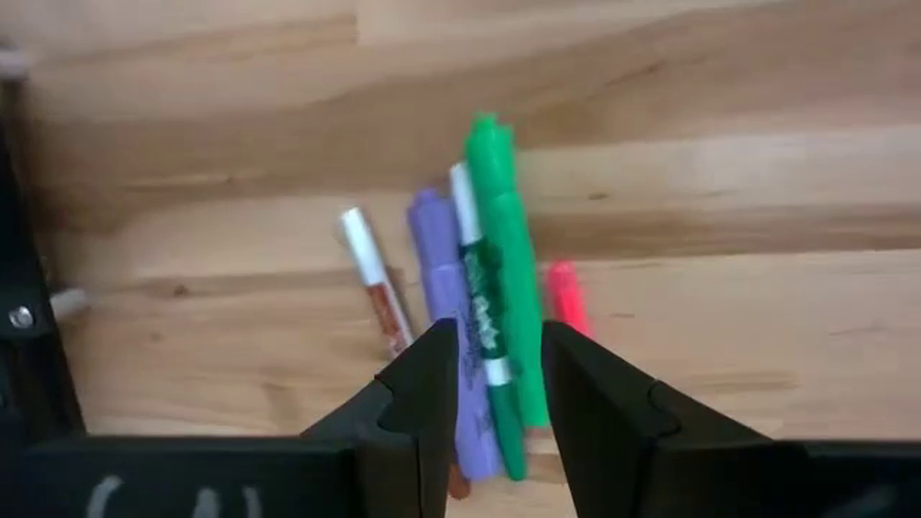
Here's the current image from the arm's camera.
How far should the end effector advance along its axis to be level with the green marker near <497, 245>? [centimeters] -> 7.2 centimetres
